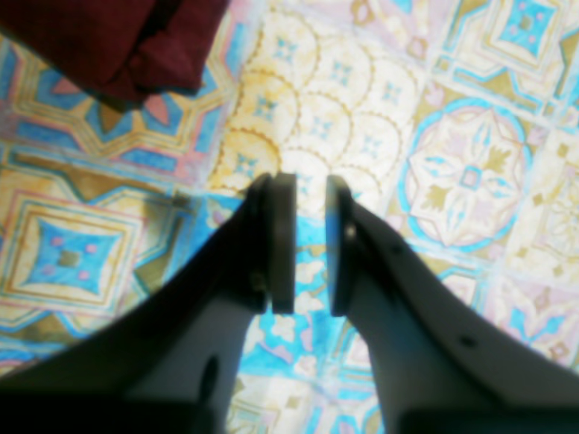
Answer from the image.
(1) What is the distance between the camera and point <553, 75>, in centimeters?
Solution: About 17.7 centimeters from the camera.
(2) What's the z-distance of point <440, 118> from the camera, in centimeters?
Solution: 16.8 centimeters or so.
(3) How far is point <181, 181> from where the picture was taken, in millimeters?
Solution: Estimated at 149 millimeters.
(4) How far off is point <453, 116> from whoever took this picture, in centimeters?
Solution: Close to 16.9 centimeters.
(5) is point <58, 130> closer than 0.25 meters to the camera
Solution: yes
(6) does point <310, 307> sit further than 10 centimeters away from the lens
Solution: yes
